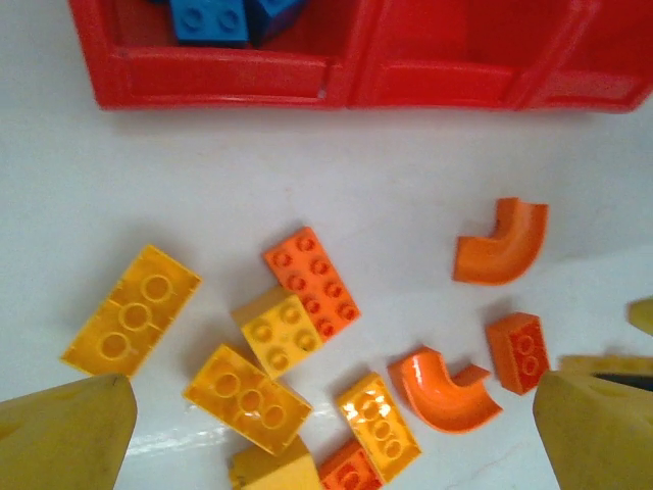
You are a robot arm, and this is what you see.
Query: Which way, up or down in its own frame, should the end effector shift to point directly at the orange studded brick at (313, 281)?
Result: down
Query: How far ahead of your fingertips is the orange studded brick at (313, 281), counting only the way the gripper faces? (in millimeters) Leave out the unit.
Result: 129
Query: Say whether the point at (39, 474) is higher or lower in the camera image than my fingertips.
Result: lower
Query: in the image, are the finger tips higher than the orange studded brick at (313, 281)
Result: no
